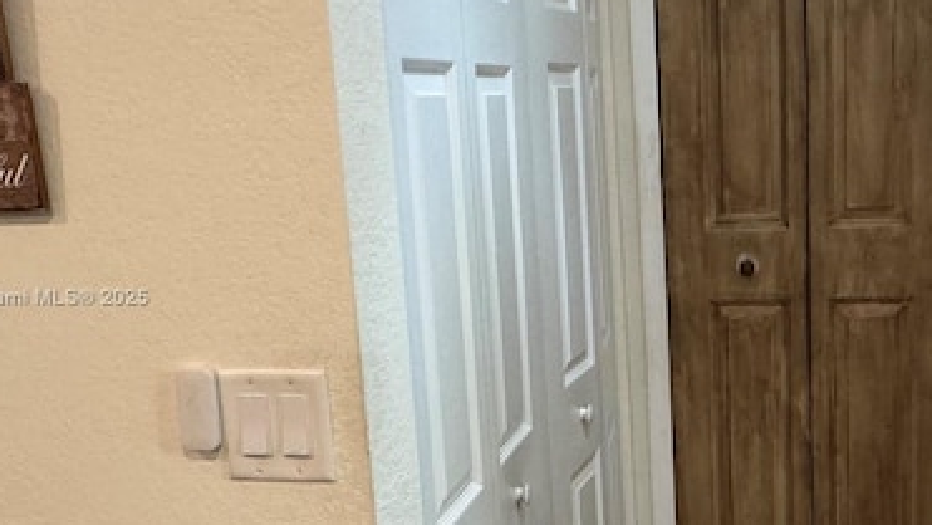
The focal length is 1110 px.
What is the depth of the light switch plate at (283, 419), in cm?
118.6
